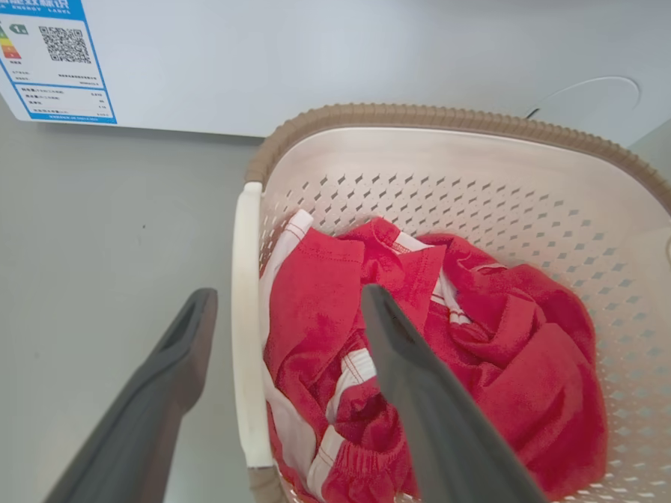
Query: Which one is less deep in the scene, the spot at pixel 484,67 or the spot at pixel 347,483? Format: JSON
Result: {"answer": "spot at pixel 347,483"}
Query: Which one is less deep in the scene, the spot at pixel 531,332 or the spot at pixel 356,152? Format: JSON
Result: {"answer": "spot at pixel 356,152"}
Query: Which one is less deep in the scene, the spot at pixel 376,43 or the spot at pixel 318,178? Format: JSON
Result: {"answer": "spot at pixel 318,178"}
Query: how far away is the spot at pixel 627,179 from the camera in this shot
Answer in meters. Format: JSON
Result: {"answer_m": 0.244}
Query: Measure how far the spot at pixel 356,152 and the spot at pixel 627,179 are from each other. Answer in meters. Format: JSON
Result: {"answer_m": 0.173}
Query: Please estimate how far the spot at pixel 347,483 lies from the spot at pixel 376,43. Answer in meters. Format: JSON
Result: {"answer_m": 0.292}
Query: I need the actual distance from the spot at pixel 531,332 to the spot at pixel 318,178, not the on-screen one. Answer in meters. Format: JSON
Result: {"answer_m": 0.185}
